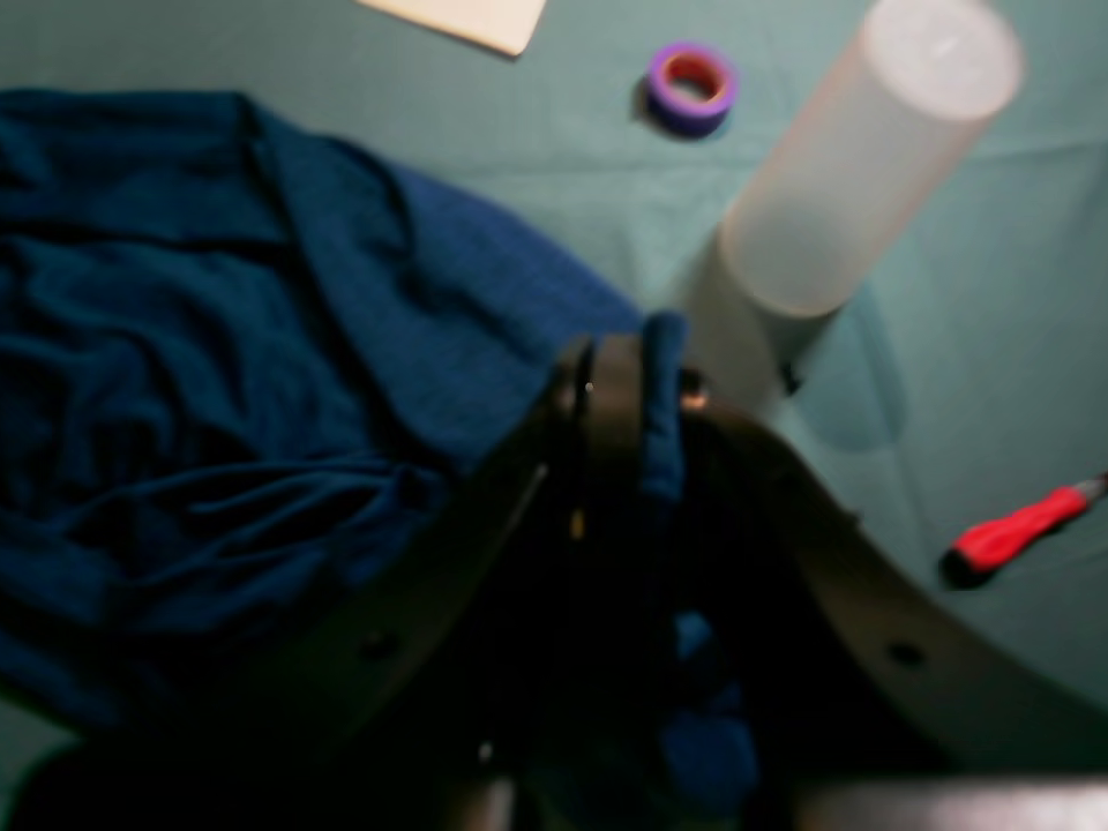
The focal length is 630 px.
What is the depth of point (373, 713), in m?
0.050
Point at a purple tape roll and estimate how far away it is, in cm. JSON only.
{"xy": [691, 65], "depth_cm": 35.9}
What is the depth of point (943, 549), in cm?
30.6
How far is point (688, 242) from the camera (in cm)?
33.3
